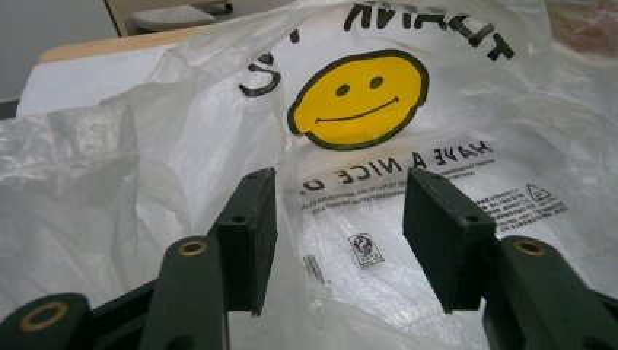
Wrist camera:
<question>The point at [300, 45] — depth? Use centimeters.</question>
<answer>roughly 20.8 cm</answer>
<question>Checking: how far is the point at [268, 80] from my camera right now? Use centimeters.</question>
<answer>roughly 20.2 cm</answer>
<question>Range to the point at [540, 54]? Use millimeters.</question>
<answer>roughly 204 mm</answer>
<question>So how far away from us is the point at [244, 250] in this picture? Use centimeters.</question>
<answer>roughly 7.4 cm</answer>
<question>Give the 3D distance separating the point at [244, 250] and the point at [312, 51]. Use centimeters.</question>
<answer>roughly 17.3 cm</answer>
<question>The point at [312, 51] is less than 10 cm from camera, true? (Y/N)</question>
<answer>N</answer>
